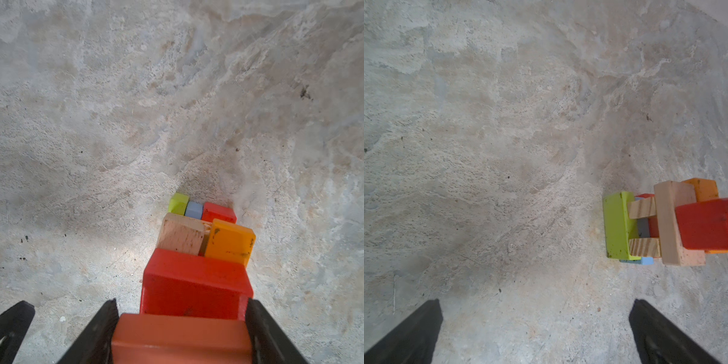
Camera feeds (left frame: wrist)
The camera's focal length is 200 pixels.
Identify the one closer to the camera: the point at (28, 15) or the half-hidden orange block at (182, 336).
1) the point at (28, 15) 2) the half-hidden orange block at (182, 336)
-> 2) the half-hidden orange block at (182, 336)
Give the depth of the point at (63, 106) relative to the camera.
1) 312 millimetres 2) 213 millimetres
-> 2) 213 millimetres
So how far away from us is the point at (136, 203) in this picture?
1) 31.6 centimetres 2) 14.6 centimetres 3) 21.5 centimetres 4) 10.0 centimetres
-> 3) 21.5 centimetres
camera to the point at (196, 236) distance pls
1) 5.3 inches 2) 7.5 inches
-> 1) 5.3 inches
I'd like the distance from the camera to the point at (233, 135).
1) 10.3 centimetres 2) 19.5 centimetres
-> 2) 19.5 centimetres
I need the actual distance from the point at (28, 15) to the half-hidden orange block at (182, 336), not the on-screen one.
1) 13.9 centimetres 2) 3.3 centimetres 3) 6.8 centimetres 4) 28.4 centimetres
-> 4) 28.4 centimetres
